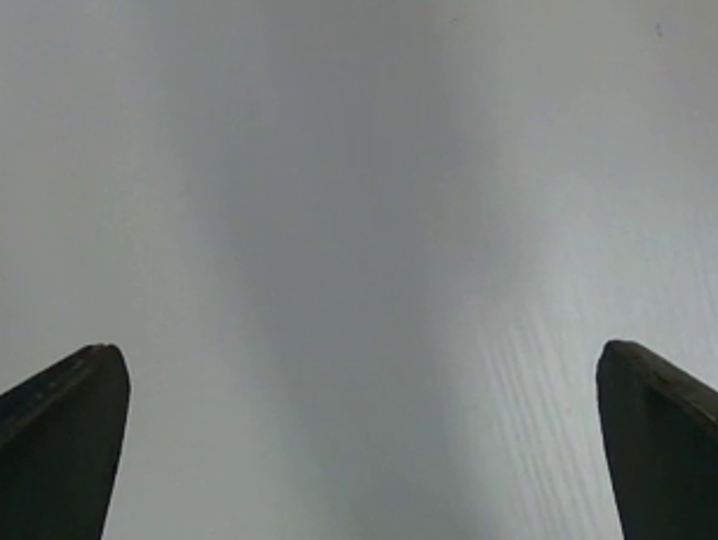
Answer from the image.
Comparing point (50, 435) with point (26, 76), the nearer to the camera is point (50, 435).
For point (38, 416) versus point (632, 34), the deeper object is point (632, 34).
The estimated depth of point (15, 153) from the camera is 16.5 inches.
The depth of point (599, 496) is 15.9 inches.
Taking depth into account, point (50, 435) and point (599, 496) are 13.1 inches apart.
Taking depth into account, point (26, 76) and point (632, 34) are 10.6 inches apart.
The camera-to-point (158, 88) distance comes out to 16.1 inches.
